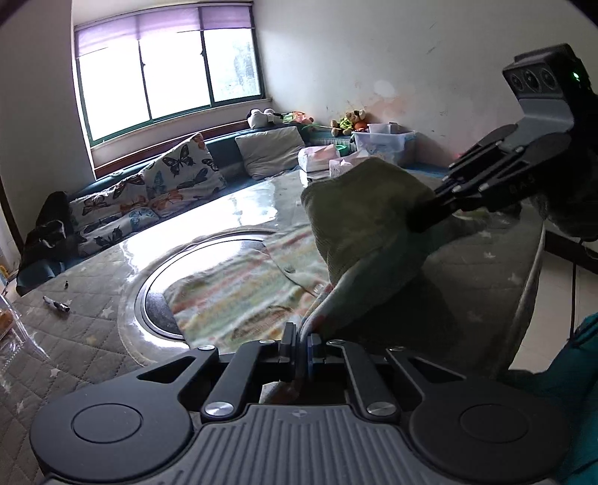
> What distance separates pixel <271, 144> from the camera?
2.173 meters
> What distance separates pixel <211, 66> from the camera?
2.407 meters
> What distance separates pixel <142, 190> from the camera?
1.653 meters
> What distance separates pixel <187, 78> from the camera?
2.315 meters
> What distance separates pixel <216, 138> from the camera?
2.093 meters
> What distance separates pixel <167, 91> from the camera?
2.251 meters
